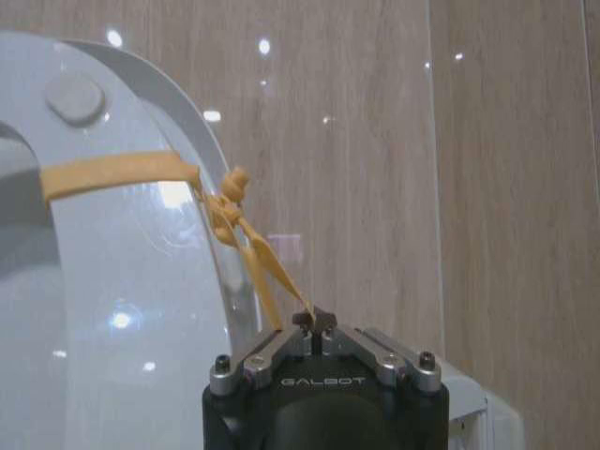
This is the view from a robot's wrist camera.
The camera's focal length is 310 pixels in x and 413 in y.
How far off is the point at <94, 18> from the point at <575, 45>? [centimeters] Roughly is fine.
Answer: Around 65 centimeters.
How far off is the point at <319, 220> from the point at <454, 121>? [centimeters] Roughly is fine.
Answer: Around 26 centimeters.
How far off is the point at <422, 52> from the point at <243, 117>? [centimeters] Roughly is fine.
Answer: Around 32 centimeters.
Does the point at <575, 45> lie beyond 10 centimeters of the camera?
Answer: Yes
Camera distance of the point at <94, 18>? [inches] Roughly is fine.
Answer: About 19 inches from the camera.
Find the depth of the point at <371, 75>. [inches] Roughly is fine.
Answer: The camera is 20 inches from the point at <371, 75>.
